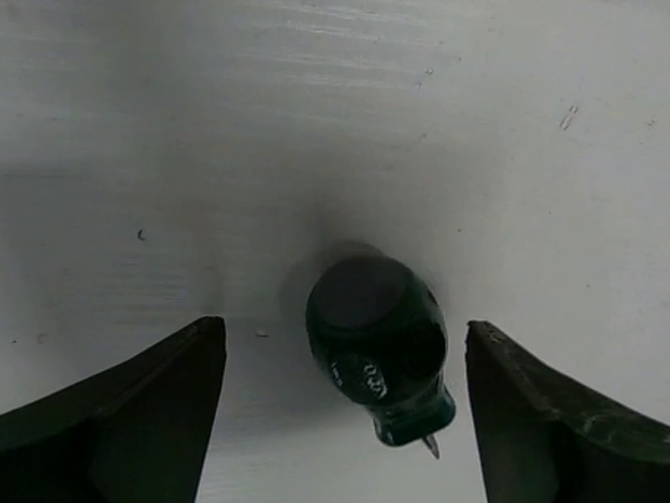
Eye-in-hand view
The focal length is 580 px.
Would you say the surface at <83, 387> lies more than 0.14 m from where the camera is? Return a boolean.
false
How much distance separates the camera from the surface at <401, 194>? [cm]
14.6
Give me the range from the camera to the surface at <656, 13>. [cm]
13.3
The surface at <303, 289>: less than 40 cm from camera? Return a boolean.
true
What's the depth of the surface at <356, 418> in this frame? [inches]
7.5
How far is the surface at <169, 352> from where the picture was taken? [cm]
11.8
